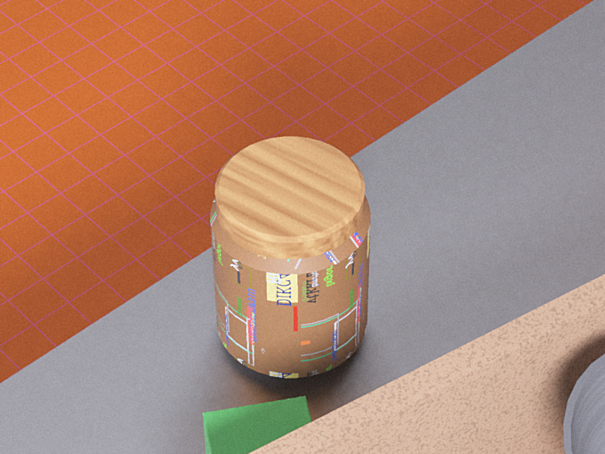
Question: Range to the jar near (290, 256)?
Answer: about 79.1 centimeters

Question: How much distance separates the camera from point (344, 40)?
Answer: about 201.2 centimeters

Question: Is point (488, 110) nearer to the point the photo was taken from than point (203, 197)? Write 1 for yes and 0 for no.
Answer: 1

